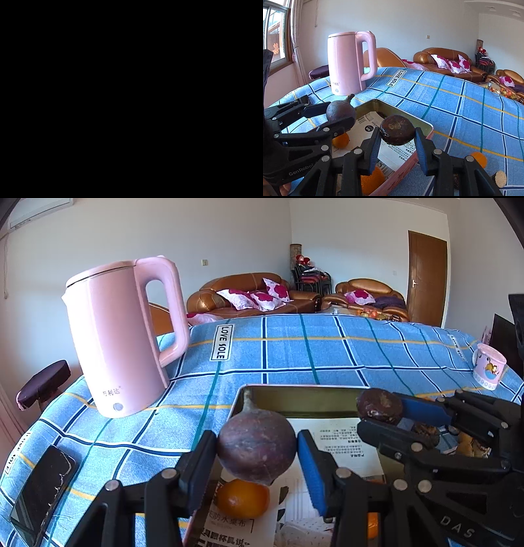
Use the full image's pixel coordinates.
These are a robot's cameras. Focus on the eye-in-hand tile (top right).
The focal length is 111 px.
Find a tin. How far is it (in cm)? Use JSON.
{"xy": [429, 127], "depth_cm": 17.4}
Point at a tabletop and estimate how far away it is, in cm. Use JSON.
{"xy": [467, 106], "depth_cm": 26.3}
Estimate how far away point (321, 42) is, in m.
1.547
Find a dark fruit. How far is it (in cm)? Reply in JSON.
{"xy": [397, 129], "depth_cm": 10.7}
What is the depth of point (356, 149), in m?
0.077
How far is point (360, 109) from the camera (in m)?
0.224
